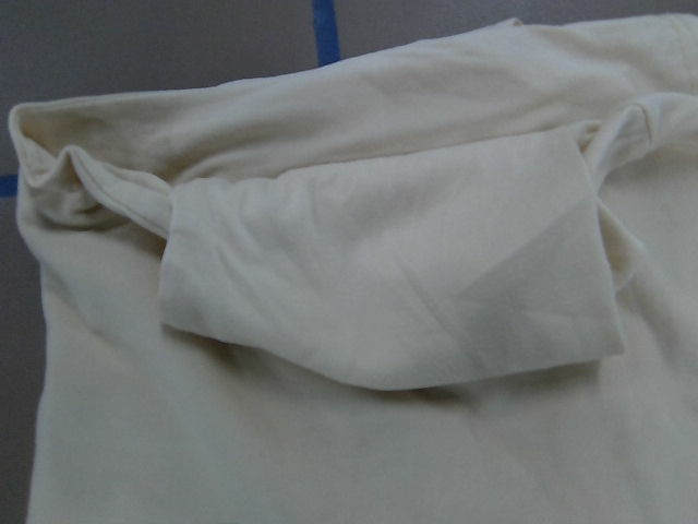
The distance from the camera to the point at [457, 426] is 21.1 cm.
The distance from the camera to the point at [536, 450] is 20.7 cm.
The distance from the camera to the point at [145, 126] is 20.0 cm.
